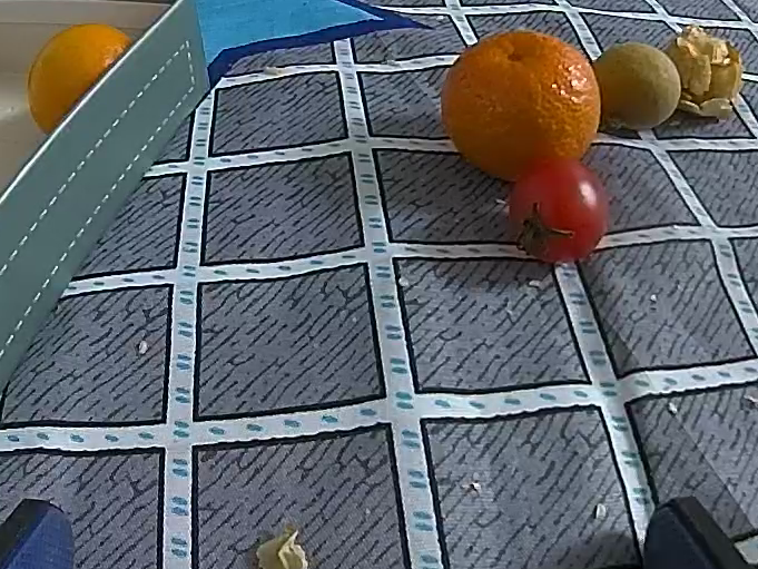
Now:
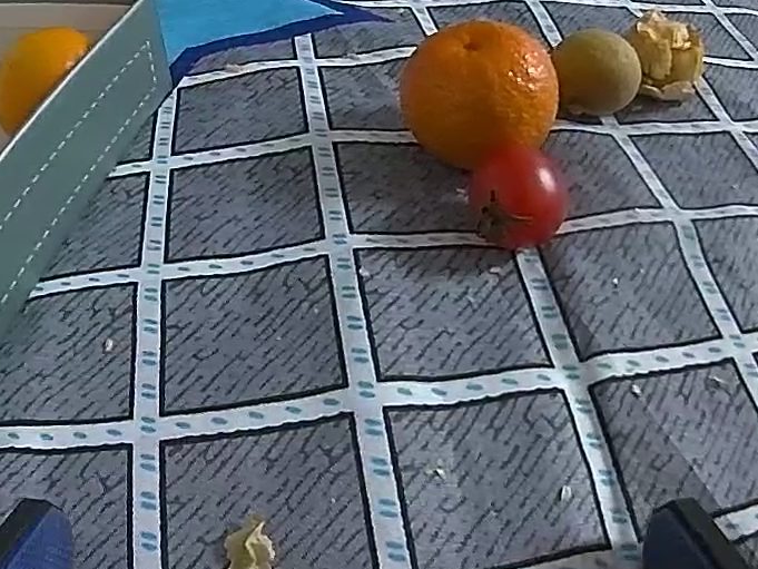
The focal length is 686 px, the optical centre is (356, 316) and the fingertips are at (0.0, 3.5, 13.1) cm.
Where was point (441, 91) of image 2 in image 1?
[482, 101]
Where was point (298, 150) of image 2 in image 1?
[338, 156]
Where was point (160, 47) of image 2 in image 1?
[199, 47]
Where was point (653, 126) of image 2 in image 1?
[691, 142]
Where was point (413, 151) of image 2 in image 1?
[453, 161]
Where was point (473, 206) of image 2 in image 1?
[514, 218]
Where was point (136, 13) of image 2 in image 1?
[175, 13]
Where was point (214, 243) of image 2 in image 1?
[251, 247]
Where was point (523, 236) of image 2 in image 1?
[563, 250]
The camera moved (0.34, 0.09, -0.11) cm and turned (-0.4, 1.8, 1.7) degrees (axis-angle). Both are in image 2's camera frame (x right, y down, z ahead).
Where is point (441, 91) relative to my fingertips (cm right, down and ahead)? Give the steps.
In image 1: (482, 101)
Lens distortion: too large to triangulate
Depth by eye ≈ 15.3 cm
Right of the camera ≈ 2.0 cm
Down from the camera ≈ -5.2 cm
From the fingertips = (right, down, depth) - fingertips = (2.0, -5.2, 15.3) - (0.0, 3.5, 13.1) = (2.0, -8.7, 2.2) cm
Would the fingertips close on that exact spot? no
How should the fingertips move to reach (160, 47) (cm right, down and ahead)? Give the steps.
In image 1: (199, 47)
Lens distortion: too large to triangulate
Depth by eye ≈ 18.1 cm
Right of the camera ≈ -5.6 cm
Down from the camera ≈ -7.7 cm
From the fingertips = (right, down, depth) - fingertips = (-5.6, -7.7, 18.1) - (0.0, 3.5, 13.1) = (-5.6, -11.2, 5.0) cm
Would the fingertips close on that exact spot? no
